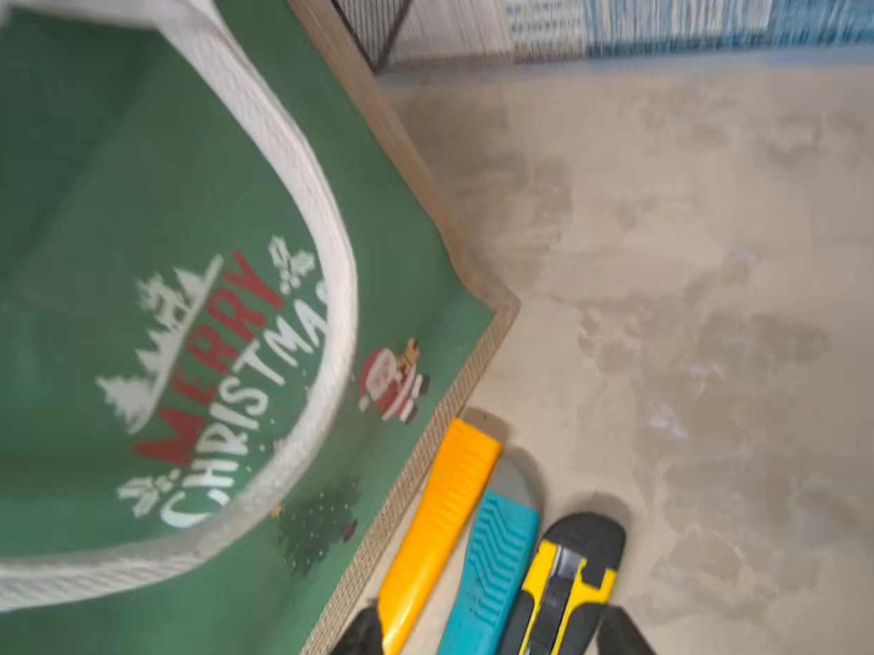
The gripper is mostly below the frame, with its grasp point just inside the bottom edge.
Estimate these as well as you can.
Distance the end effector must still advance to draw even with the yellow-and-black cutter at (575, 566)?
About 10.0 cm
For the yellow-and-black cutter, what's the left/right correction for the gripper?
Right 3.9 cm
